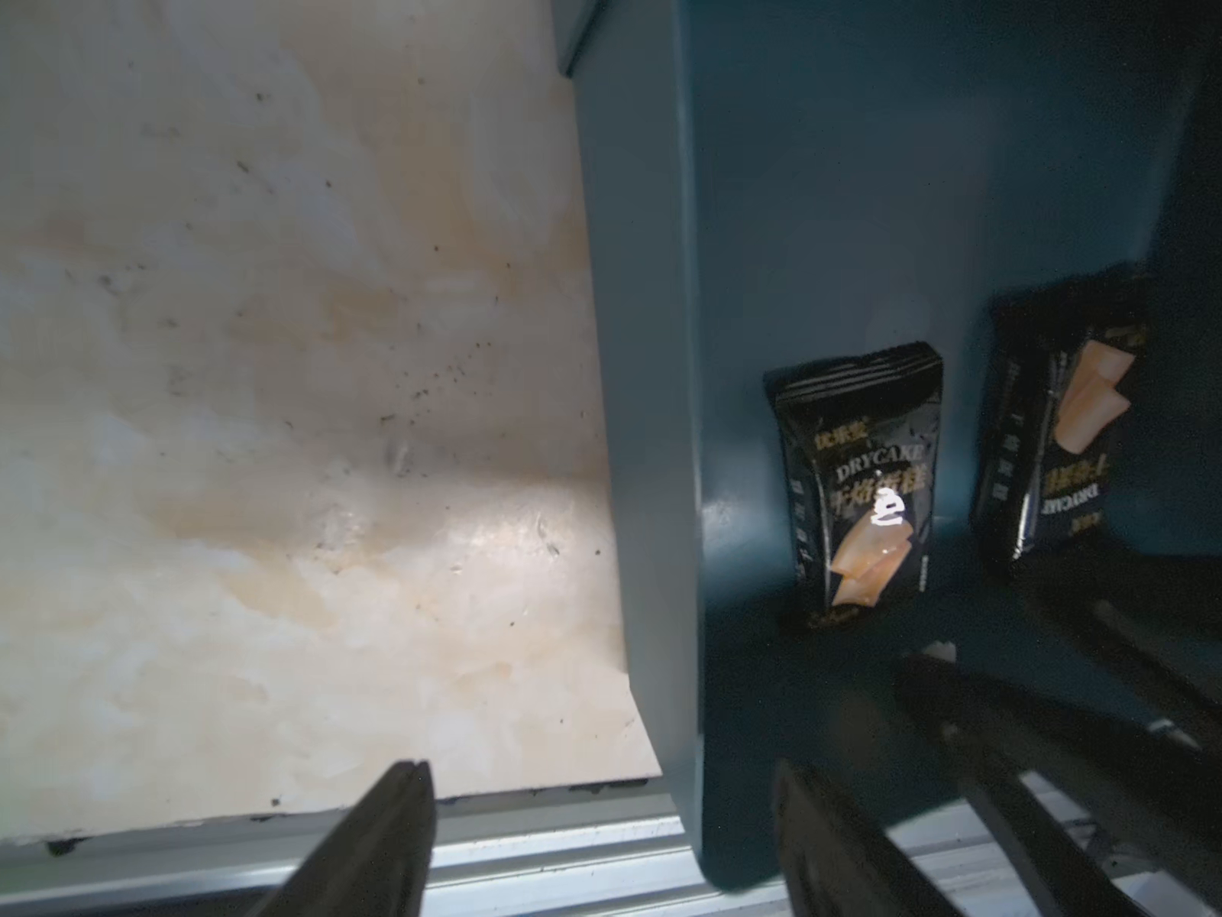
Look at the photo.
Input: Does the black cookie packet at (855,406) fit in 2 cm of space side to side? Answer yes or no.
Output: no
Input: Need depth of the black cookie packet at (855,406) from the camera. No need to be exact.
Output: Estimated at 14 cm.
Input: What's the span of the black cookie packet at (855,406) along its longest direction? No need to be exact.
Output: It's 8 cm long.
